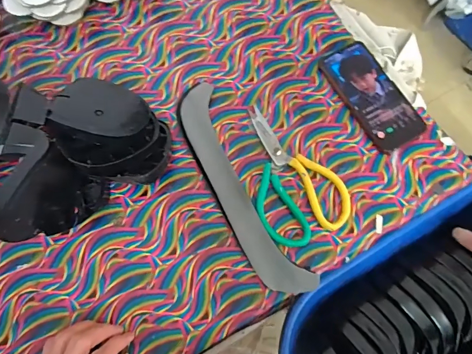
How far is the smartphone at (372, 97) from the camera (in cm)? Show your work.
Edges: (336, 50), (406, 143)
Actual size parallel to the image plane ≈ 16.1 cm
Size in pixels = √((406 − 336)² + (143 − 50)²) = 116 px
Focal length ≈ 350 px
Depth = focal length × actual size ÷ size in pixels = 350 × 16.1 ÷ 116 = 48.6 cm
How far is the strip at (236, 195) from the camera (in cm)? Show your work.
Edges: (185, 91), (298, 294)
Actual size parallel to the image plane ≈ 28.8 cm
Size in pixels = √((298 − 185)² + (294 − 91)²) = 232 px
Depth = focal length × actual size ÷ size in pixels = 350 × 28.8 ÷ 232 = 43.4 cm
